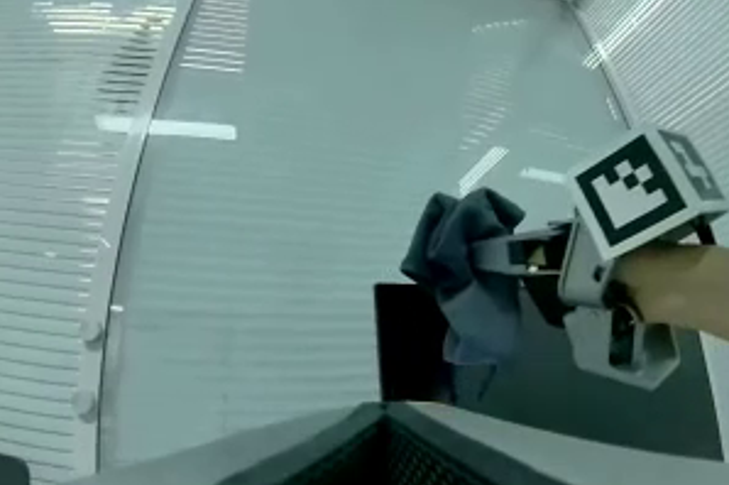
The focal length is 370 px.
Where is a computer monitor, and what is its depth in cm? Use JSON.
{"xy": [544, 390], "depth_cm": 39.9}
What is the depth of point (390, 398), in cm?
34.3
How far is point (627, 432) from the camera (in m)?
0.413
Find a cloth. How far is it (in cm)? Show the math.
Pixel: (478, 304)
Endpoints: (457, 363), (465, 197)
Size in the image = √((465 − 457)² + (363 − 197)²) = 166 px
True size ≈ 15.1 cm
Distance from the camera = focal length × true size ÷ size in the image = 370 × 15.1 ÷ 166 = 33.7 cm
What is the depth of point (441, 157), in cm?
74.2
